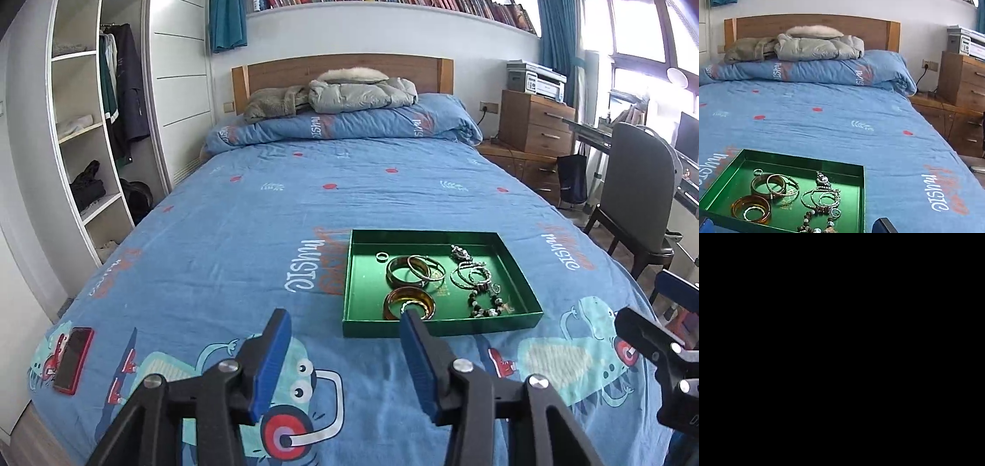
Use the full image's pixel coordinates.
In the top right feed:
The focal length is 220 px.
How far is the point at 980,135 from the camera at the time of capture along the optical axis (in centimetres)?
174.1

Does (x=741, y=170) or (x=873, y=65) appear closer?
(x=741, y=170)

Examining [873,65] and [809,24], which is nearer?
[873,65]

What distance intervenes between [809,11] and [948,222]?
188.8 centimetres

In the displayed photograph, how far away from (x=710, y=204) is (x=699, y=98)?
91.0cm

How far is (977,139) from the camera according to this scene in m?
1.757

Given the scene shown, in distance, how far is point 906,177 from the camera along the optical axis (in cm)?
53.3

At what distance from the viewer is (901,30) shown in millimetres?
1866

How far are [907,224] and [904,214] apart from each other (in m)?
0.028

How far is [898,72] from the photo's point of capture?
1.476m

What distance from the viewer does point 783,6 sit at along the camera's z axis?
5.817 ft

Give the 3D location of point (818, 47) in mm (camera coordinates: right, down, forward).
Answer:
(-141, -465, 1422)

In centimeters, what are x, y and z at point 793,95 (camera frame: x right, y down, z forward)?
(-24.4, -11.0, 111.7)

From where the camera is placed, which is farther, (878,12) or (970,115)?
(878,12)

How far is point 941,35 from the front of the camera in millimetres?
1869

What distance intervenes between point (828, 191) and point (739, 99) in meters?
0.786

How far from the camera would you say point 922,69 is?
198.2cm
